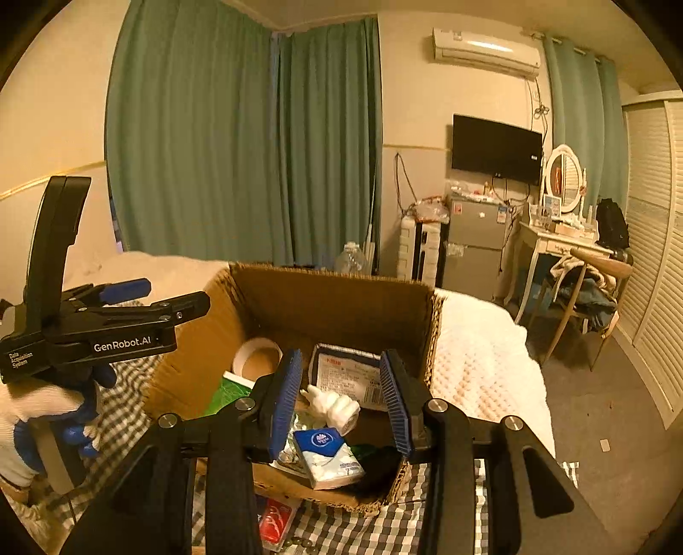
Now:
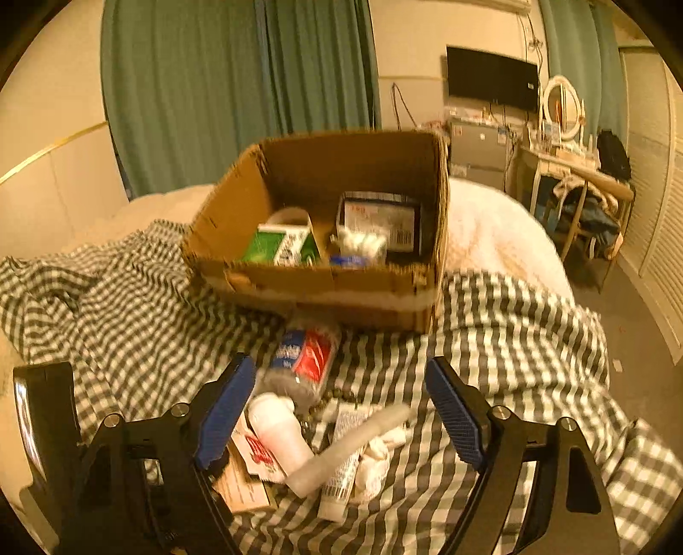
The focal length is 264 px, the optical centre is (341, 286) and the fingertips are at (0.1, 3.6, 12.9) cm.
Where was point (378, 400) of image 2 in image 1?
[334, 552]
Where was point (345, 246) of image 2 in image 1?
[314, 406]
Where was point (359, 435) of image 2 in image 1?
out of view
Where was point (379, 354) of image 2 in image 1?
[339, 513]
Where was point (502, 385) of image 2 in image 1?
out of view
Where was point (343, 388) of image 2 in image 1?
[302, 537]
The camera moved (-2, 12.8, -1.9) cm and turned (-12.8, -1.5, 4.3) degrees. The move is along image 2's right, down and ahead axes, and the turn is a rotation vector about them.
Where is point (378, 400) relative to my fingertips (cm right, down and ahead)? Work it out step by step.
In image 1: (334, 552)
Lens distortion: too large to triangulate
Depth by eye ≈ 24.5 cm
Right of the camera ≈ 3.7 cm
Down from the camera ≈ 11.5 cm
Offset = (right, down, depth) - fingertips = (3.7, 11.5, 24.5) - (0.1, 3.6, 12.9) = (3.6, 7.9, 11.6) cm
Between the fingers? no
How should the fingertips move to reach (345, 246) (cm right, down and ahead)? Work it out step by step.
In image 1: (314, 406)
Lens distortion: too large to triangulate
Depth by eye ≈ 33.6 cm
Right of the camera = (x - centre x) * depth / focal length = (345 - 341) * 33.6 / 264 = 0.5 cm
Down from the camera = (y - centre y) * depth / focal length = (246 - 286) * 33.6 / 264 = -5.1 cm
Offset = (right, down, depth) - fingertips = (0.5, -5.1, 33.6) - (0.1, 3.6, 12.9) = (0.4, -8.7, 20.7) cm
Between the fingers? no
